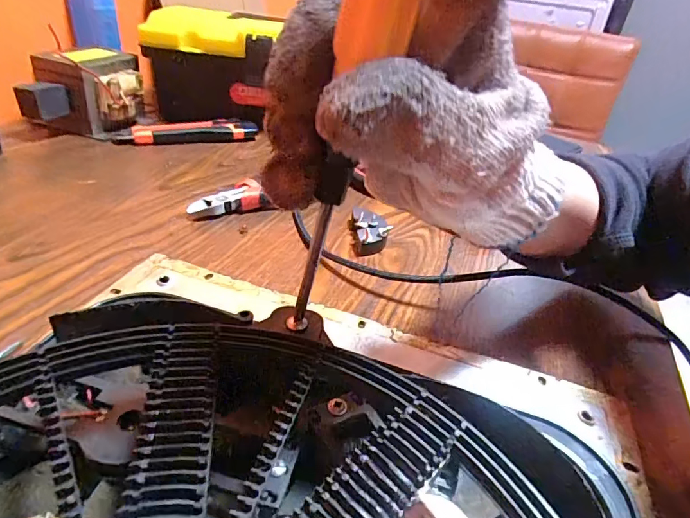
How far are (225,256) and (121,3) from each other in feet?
2.381

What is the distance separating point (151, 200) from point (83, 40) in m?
0.342

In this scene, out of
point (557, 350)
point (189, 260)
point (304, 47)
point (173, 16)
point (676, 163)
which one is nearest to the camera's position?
point (304, 47)

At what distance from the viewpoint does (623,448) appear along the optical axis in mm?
243

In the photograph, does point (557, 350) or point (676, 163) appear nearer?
point (676, 163)

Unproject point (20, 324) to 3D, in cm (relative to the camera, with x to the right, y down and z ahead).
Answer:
(-19.4, 3.9, 26.8)

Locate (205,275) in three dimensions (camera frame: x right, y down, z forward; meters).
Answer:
(-0.101, 0.012, 0.325)

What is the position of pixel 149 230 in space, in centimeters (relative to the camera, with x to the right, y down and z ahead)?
(-16.0, -2.3, 36.6)

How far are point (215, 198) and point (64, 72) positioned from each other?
0.246 metres

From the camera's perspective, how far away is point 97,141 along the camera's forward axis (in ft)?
1.643

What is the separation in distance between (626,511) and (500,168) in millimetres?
157

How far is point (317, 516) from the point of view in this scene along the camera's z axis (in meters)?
0.131

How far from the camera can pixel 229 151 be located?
52.2 centimetres

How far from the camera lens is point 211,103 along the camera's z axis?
59.2 cm

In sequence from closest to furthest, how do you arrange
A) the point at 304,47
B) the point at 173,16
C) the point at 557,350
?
the point at 304,47 < the point at 557,350 < the point at 173,16

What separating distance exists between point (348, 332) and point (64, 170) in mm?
333

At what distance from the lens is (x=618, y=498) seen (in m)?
0.194

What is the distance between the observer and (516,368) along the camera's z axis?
28.4cm

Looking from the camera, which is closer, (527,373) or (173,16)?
(527,373)

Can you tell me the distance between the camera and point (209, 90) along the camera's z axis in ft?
1.882

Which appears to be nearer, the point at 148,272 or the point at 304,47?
the point at 304,47

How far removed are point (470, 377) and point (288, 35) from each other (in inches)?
8.88

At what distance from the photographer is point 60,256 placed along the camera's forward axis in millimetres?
327
